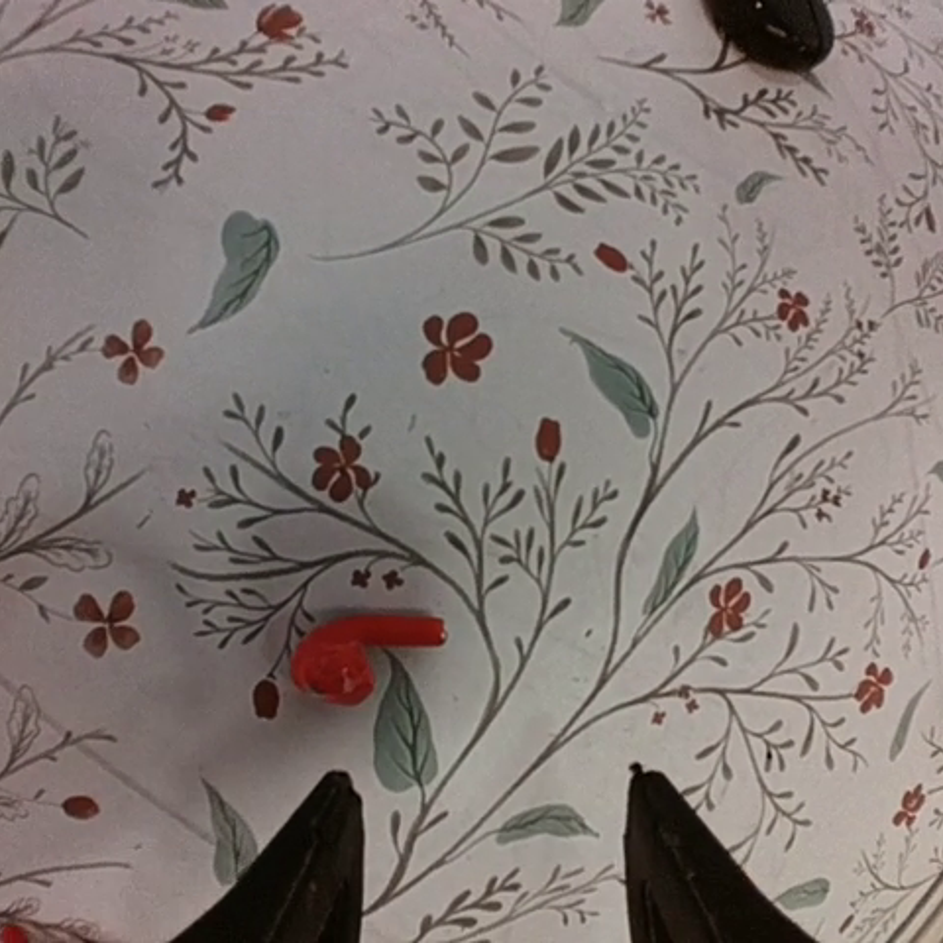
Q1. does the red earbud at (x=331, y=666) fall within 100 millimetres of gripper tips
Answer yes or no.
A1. yes

